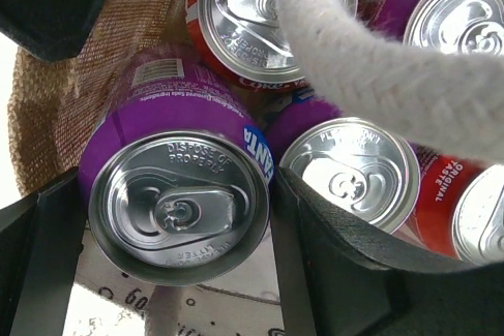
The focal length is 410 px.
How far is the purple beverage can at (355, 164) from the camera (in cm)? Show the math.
Physical size ~ 6.4 cm
Edge pixels: (264, 115), (416, 198)
Size in pixels = sqrt((416 - 264)**2 + (198 - 115)**2) = 173 px
Depth = focal length * physical size / size in pixels = 410 * 6.4 / 173 = 15.2 cm
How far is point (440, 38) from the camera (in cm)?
13.4
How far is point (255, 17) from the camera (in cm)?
13.5
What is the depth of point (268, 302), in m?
0.162
